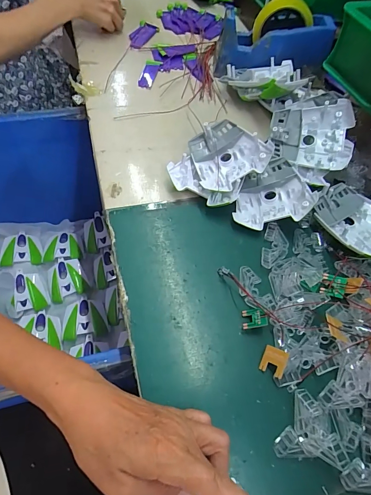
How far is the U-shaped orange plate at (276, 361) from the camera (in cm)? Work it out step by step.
Edge pixels: (284, 351), (274, 377)
Physical size ≈ 2.8 cm
Apparent size = √((284 − 274)² + (377 − 351)²) = 28 px
Focal length ≈ 310 px
Depth = focal length × physical size / apparent size = 310 × 2.8 / 28 = 31.0 cm
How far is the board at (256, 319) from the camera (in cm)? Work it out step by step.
Edge pixels: (242, 317), (268, 317)
Physical size ≈ 2.7 cm
Apparent size = 268 − 242 = 26 px
Depth = focal length × physical size / apparent size = 310 × 2.7 / 26 = 32.2 cm
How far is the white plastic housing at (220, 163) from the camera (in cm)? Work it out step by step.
Edge pixels: (238, 126), (177, 190)
Physical size ≈ 12.2 cm
Apparent size = √((238 − 177)² + (190 − 126)²) = 88 px
Depth = focal length × physical size / apparent size = 310 × 12.2 / 88 = 43.0 cm
